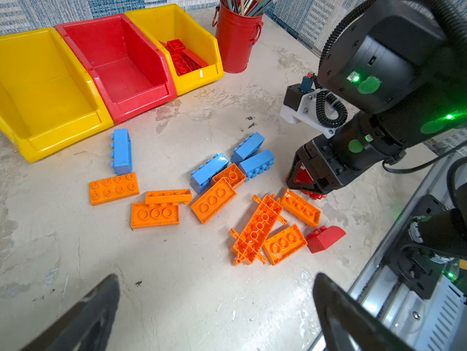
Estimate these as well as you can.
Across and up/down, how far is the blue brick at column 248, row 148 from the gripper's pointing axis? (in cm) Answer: 6.0 to the right, 3.3 down
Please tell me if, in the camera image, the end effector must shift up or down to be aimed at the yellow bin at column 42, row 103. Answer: up
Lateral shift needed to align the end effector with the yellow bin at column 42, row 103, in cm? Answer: 29.5 to the left
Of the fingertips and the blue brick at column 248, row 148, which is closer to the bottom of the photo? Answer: The fingertips
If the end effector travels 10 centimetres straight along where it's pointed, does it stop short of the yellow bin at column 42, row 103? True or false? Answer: True
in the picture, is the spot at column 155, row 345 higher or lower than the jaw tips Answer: Lower
